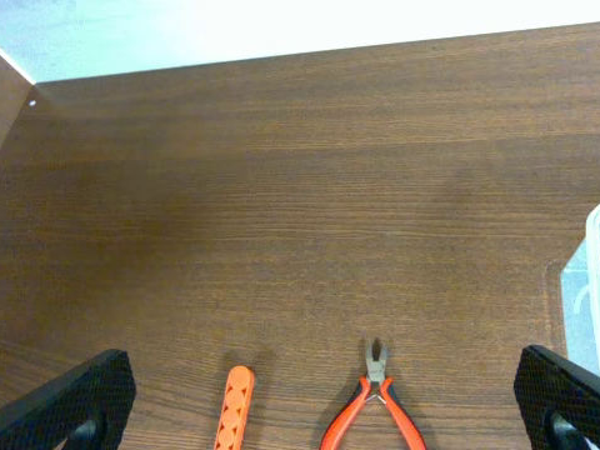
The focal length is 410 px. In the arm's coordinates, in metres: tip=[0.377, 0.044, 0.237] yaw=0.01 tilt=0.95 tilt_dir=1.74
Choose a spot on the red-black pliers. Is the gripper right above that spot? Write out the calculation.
Red-black pliers: pixel (371, 381)
Going straight down, the gripper lands at: (392, 415)
Offset right in the image ≈ -0.015 m
Offset up in the image ≈ 0.024 m
Image right, in the arm's axes = (cos(yaw), sin(yaw)) = (cos(0.01), sin(0.01)) = (1.000, 0.010)
Image up, in the arm's axes = (-sin(yaw), cos(yaw)) = (-0.010, 1.000)
Move = offset right * image right + offset up * image up = -0.015 * (1.000, 0.010) + 0.024 * (-0.010, 1.000) = (-0.015, 0.024) m
Goal = tip + move = (0.377, 0.044) + (-0.015, 0.024) = (0.362, 0.068) m
Length of the move = sqrt((-0.015)^2 + 0.024^2) = 0.028 m
Lined up (within 0.02 m)? 0.028 >= 0.02, so no
